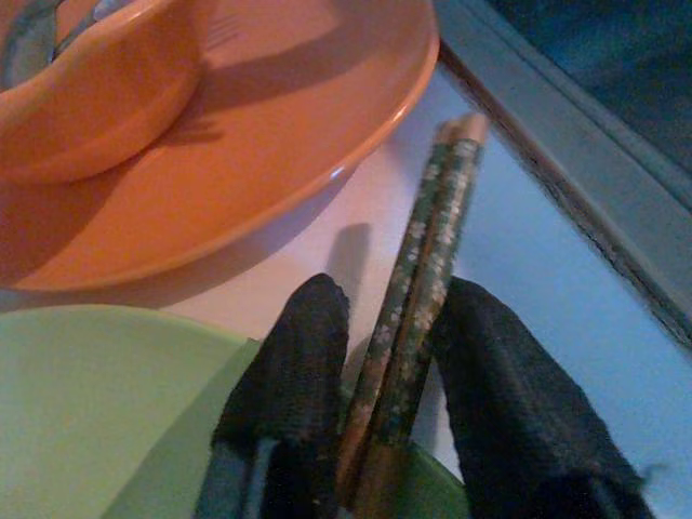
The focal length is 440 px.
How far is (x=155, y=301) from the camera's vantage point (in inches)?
5.18

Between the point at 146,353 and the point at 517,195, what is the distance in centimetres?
10.9

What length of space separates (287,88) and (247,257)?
71 mm

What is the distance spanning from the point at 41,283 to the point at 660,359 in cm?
16.8

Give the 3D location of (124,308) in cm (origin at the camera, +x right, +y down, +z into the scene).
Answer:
(-6.0, 1.2, 11.4)

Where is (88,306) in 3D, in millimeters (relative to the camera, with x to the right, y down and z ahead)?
(-72, 12, 118)

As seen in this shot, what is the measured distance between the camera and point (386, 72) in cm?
14.4

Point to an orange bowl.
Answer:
[97, 93]

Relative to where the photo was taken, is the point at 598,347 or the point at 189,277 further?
the point at 189,277

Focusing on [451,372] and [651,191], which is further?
[651,191]

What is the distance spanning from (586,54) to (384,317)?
1.215 ft

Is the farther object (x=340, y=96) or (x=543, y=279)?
(x=340, y=96)

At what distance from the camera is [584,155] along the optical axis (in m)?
0.128

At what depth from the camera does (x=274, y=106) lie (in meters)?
0.159

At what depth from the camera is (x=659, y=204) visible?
0.379 feet

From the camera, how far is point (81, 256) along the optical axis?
13.9 cm

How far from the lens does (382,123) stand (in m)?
0.118

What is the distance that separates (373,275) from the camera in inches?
4.81
